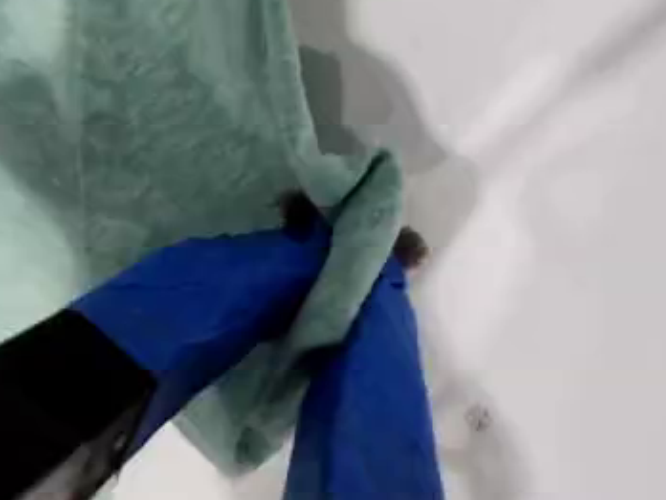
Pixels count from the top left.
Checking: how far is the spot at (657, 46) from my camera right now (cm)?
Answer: It's 17.0 cm away.
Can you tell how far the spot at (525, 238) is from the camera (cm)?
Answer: Depth: 20.1 cm.
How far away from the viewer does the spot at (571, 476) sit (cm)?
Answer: Approximately 22.6 cm.
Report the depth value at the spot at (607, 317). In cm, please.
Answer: It's roughly 20.4 cm from the lens.
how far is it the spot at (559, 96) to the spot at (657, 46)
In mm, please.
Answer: Close to 19 mm.
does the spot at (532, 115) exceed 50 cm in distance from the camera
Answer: No
